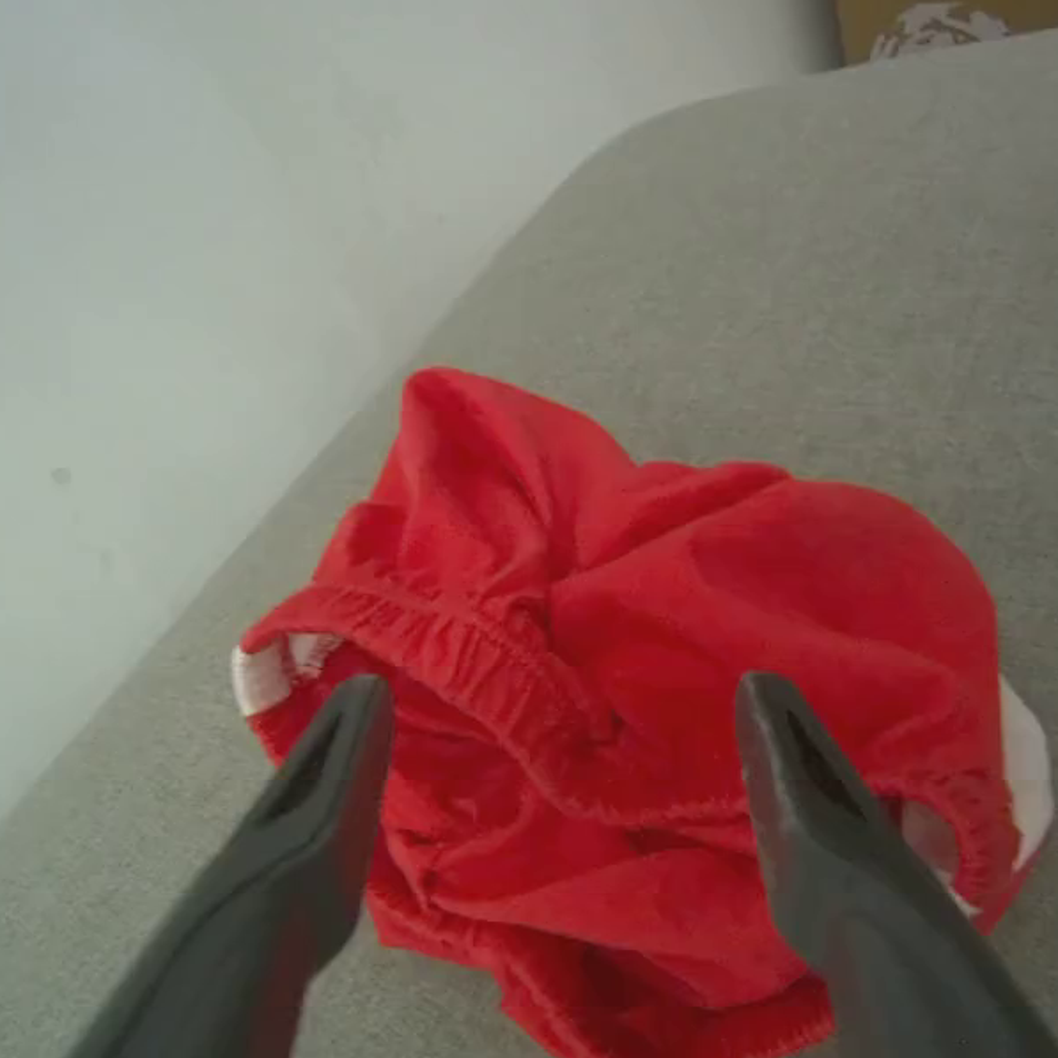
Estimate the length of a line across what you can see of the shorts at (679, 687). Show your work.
Real span ≈ 12.0 cm
Edges: (493, 977), (812, 481)
Span in the image = sqrt((812 - 493)^2 + (977 - 481)^2) = 590 px
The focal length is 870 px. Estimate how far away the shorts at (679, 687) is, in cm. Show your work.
Distance from the camera = focal length * real span / span in the image = 870 * 12.0 / 590 = 17.7 cm
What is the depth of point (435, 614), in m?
0.18
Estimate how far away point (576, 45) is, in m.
0.68
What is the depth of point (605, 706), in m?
0.17
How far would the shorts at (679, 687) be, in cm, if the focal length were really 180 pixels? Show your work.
Distance from the camera = focal length * real span / span in the image = 180 * 12.0 / 590 = 3.7 cm
